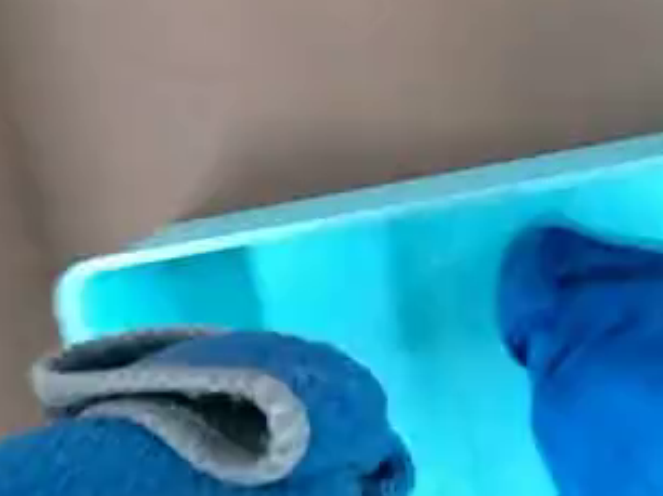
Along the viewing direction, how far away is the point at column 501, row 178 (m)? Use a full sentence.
Along the camera's viewing axis, the point at column 501, row 178 is 0.29 m out.

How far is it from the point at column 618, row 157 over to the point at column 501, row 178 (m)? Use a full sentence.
From the point at column 618, row 157 to the point at column 501, row 178 it is 0.04 m.

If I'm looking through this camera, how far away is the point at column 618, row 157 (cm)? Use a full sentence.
From the viewpoint of this photo, the point at column 618, row 157 is 29 cm away.

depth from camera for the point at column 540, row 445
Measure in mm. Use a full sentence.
From where the picture was taken, the point at column 540, row 445 is about 356 mm away.

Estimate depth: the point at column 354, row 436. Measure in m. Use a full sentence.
From where the picture was taken, the point at column 354, row 436 is about 0.13 m away.

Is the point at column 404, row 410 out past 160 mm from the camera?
Yes.

